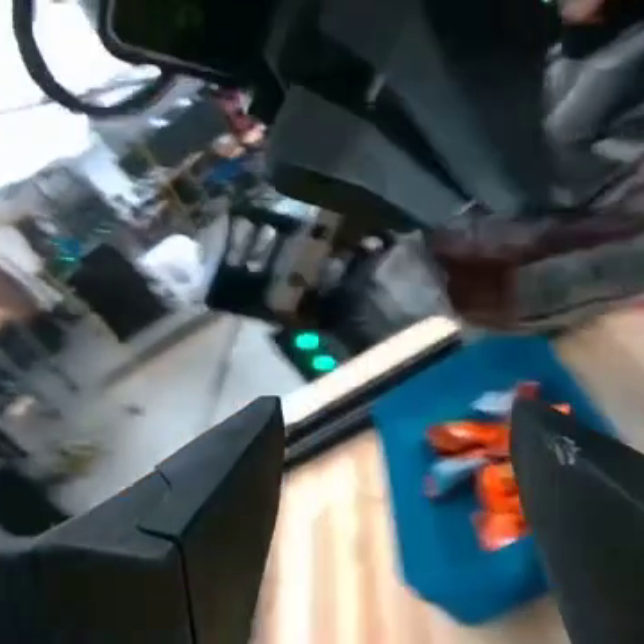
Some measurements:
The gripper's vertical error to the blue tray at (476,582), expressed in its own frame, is 10.0 in down.
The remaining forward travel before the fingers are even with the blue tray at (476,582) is 8.9 in.
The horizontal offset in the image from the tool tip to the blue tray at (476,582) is 3.1 in to the right.
